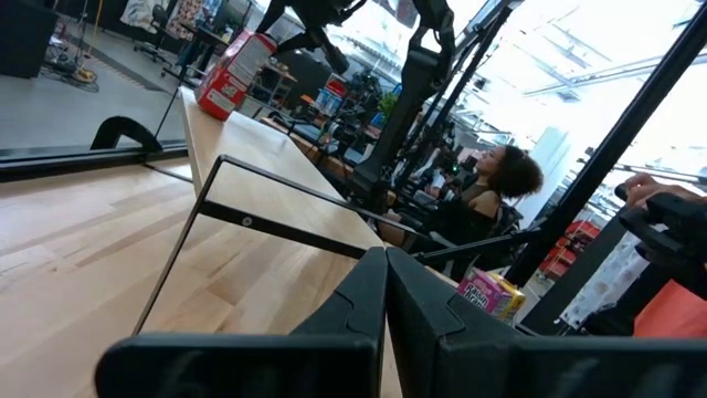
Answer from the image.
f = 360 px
The depth of the spot at pixel <38, 37> is 2.7 metres.
The depth of the spot at pixel <497, 309> is 0.6 metres.
The depth of the spot at pixel <509, 90> is 4.5 metres.
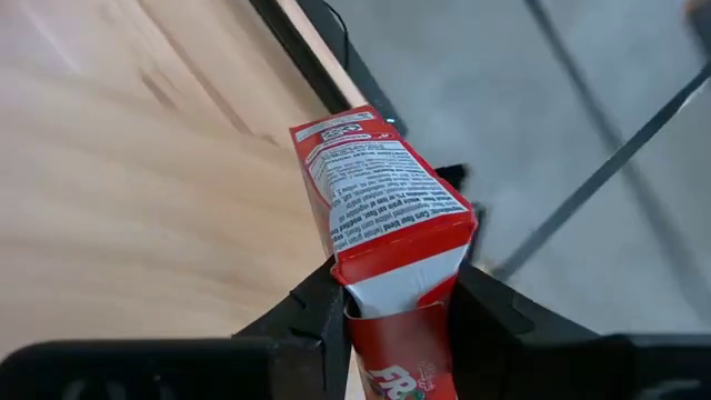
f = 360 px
The depth of the spot at pixel <643, 60> is 1.7 metres.
The depth of the spot at pixel <278, 91> is 0.4 metres.
The depth of the spot at pixel <634, 107> is 1.7 metres.
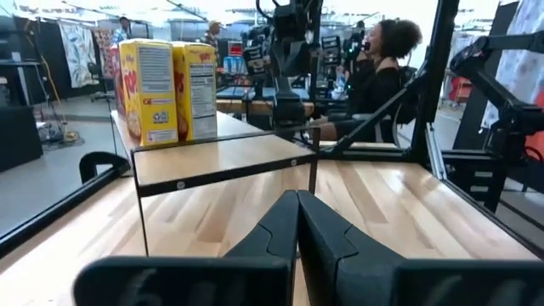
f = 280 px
The depth of the spot at pixel <426, 208> is 0.5 metres.
The depth of the spot at pixel <498, 188> is 0.7 metres.
The depth of the spot at pixel <422, 244> is 0.4 metres.
